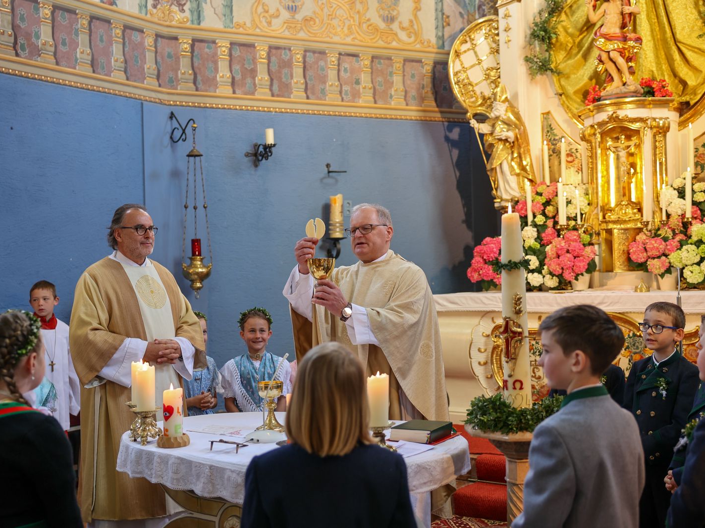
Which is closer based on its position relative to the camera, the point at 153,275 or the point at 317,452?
the point at 317,452

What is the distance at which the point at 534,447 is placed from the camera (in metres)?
1.97

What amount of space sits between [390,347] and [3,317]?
1949mm

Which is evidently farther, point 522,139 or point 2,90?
point 522,139

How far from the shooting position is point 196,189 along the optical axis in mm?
6980

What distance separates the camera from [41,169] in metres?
5.94

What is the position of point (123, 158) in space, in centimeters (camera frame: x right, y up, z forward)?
(-189, 87, 649)

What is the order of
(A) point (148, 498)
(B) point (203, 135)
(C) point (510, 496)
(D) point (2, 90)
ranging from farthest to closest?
(B) point (203, 135) → (D) point (2, 90) → (A) point (148, 498) → (C) point (510, 496)

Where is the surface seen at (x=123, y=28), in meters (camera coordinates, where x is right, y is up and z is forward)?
(-1.91, 1.96, 6.56)

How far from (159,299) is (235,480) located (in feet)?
6.27

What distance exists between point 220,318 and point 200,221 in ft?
2.89

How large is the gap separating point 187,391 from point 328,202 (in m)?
3.07

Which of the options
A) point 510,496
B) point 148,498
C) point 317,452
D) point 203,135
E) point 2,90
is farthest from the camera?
point 203,135

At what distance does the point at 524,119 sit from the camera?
7198 mm

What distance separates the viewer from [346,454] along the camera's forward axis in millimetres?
1780

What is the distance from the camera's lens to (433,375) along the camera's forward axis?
12.1 feet

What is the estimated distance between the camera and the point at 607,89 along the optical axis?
21.4 ft

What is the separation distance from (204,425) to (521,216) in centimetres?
416

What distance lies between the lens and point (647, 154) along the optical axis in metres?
6.30

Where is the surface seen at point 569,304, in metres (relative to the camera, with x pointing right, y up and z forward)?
(1.63, -0.30, 5.93)

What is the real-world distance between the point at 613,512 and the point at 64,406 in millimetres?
4368

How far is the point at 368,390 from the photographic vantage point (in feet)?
8.40

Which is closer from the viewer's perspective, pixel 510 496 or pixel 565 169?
pixel 510 496
